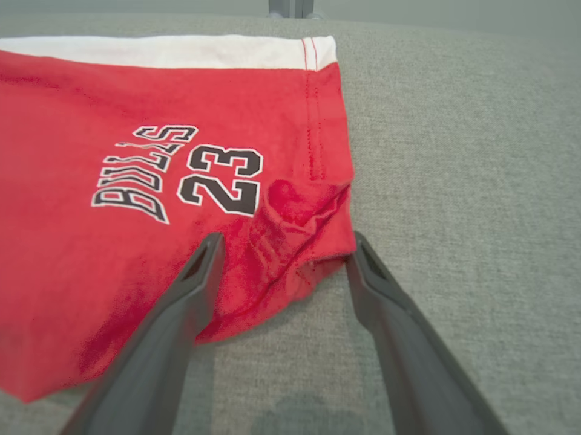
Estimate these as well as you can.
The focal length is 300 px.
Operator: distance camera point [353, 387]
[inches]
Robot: 3.7 in
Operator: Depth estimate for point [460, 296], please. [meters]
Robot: 0.112 m
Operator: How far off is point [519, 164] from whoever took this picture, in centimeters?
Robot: 15.1 cm
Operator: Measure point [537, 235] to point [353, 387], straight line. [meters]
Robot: 0.102 m
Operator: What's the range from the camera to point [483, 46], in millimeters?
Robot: 227 mm
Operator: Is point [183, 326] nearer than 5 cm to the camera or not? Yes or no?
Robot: no
